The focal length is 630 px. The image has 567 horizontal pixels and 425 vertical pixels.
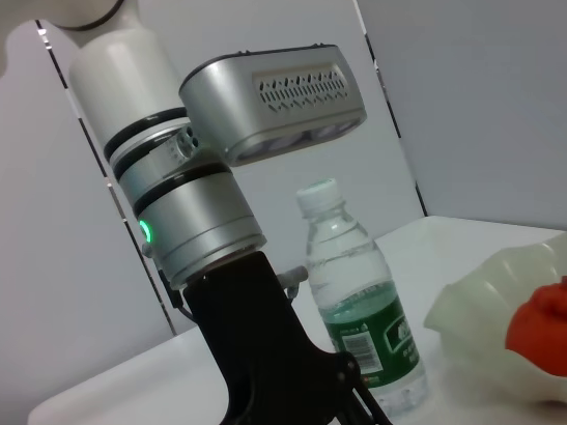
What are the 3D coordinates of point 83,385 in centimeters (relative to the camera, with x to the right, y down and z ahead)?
(-24.5, 21.2, 79.0)

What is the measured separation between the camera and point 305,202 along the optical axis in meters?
0.44

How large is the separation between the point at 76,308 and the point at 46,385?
0.10 meters

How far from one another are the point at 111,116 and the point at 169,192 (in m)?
0.05

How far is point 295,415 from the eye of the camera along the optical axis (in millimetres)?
311

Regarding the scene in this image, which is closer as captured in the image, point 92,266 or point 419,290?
point 419,290

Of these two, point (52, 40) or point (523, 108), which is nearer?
point (523, 108)

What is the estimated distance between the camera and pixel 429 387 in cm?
48.2

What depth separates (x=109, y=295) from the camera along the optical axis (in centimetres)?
83.9

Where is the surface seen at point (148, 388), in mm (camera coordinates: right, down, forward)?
(-147, 193, 699)

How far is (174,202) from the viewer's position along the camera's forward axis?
1.079ft

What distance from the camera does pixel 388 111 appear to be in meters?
0.92

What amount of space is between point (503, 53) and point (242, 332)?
1.613 ft

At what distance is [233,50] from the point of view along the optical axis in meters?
0.85

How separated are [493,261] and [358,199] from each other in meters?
0.41

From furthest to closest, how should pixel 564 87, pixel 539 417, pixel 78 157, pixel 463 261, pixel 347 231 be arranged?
pixel 78 157
pixel 463 261
pixel 564 87
pixel 347 231
pixel 539 417

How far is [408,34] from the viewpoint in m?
0.81

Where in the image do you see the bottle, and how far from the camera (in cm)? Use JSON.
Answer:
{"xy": [359, 303], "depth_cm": 44.5}
